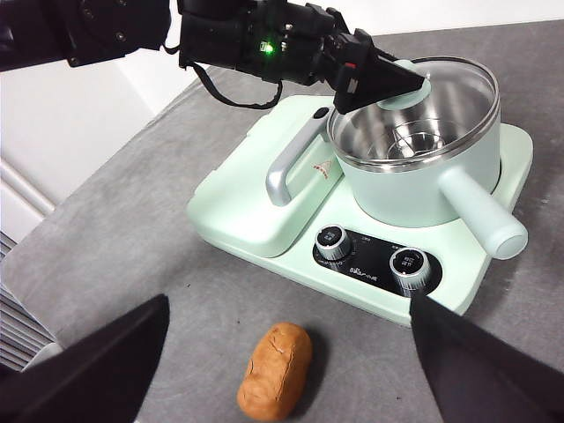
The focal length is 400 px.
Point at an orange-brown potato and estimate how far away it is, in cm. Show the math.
Pixel: (276, 370)
Opposite edges: (248, 361), (305, 383)
Span in pixels = √((305 - 248)² + (383 - 361)²) = 61 px
True span ≈ 5.9 cm
Distance from the camera = focal length × true span / span in pixels = 400 × 5.9 / 61 = 38.7 cm
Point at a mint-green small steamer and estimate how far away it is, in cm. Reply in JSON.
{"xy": [414, 185], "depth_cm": 35.4}
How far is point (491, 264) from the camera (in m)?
0.402
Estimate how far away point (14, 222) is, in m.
1.309
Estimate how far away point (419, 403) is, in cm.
34.4
